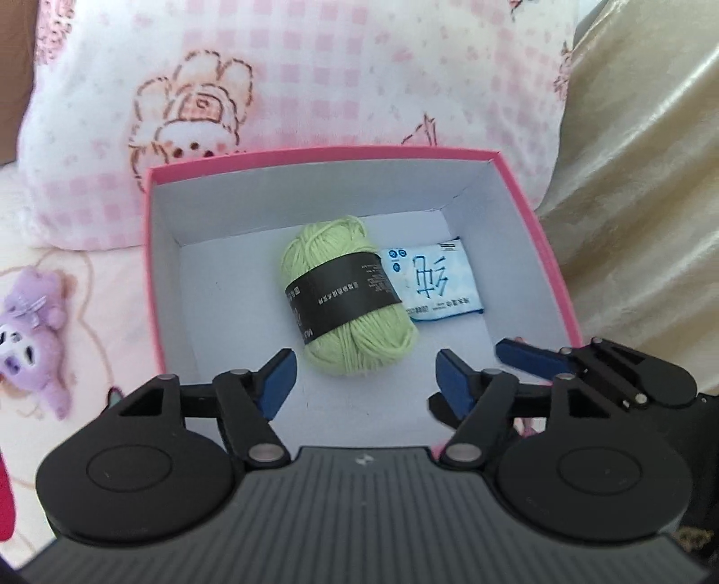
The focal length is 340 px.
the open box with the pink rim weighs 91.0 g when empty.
**Question:** Checking: how far is the pink box at 530,216 from my camera right now? No need to be exact.
**Answer:** 26cm.

**Question:** I want to know how far the pink-checked pillow at 315,68 is from the camera. No need to be exact.
**Answer:** 23cm.

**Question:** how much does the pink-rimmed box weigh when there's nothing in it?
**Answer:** it weighs 91.0 g when empty.

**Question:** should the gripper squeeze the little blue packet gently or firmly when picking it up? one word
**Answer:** gently

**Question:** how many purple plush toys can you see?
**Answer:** just one

**Question:** Now find how far the pink-checked pillow at 315,68 is from the pink box at 530,216. No need to be exact.
**Answer:** 22cm.

**Question:** Report the depth value at the blue tissue pack at 436,281. No need to be exact.
**Answer:** 31cm.

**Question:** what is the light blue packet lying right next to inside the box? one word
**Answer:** yarn

